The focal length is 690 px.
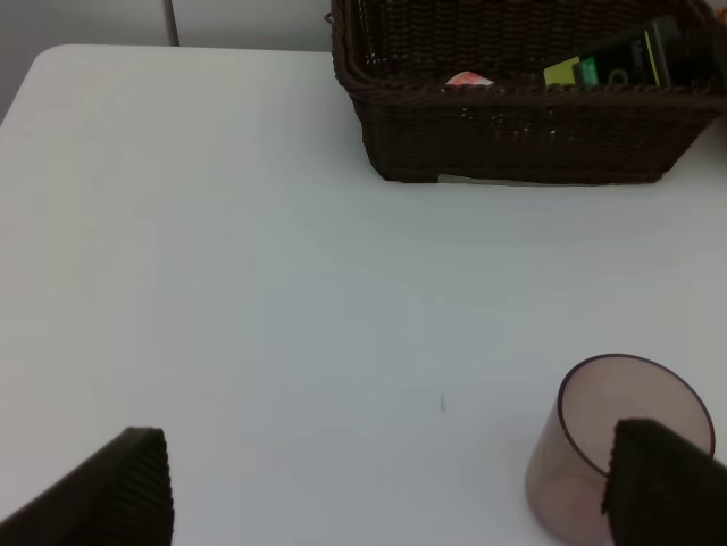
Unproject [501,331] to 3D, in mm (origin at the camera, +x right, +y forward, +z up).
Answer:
(87, 455, -36)

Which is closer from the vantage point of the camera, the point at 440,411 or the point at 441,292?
the point at 440,411

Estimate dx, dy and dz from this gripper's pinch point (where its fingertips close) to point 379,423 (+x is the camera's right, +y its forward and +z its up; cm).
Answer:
(0.3, 28.4, -5.6)

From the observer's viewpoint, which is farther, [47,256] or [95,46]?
[95,46]

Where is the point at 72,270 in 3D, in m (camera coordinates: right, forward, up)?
(-0.202, 0.471, 0.005)

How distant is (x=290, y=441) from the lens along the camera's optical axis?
1.304ft

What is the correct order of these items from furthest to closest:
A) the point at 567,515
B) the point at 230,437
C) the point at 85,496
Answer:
the point at 230,437, the point at 567,515, the point at 85,496

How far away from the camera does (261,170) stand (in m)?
0.545

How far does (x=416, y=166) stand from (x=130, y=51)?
30.2cm

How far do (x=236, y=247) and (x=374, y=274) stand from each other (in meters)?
0.100

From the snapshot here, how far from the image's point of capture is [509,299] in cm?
47.2

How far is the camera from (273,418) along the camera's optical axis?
0.407 m

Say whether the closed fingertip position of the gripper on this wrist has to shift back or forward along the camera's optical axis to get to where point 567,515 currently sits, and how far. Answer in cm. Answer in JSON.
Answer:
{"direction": "forward", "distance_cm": 21.5}

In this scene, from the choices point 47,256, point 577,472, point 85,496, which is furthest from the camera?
point 47,256

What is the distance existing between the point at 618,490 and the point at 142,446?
7.9 cm

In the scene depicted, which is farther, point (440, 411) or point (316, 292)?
point (316, 292)

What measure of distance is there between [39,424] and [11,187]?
0.209 metres

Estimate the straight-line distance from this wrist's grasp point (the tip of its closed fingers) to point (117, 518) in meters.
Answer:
0.047

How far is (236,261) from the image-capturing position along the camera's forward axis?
484mm

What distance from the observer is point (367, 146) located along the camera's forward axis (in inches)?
20.89

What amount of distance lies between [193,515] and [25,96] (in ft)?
1.335

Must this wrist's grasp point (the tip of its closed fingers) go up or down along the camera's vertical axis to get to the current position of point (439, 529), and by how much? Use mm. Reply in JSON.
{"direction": "down", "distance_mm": 104}

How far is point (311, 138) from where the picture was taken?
22.62 inches

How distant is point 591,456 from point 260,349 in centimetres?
20.5

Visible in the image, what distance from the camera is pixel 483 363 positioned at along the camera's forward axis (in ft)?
1.437

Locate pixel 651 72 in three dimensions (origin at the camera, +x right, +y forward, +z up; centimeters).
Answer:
(19.6, 48.5, 14.3)

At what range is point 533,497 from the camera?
14.44 inches
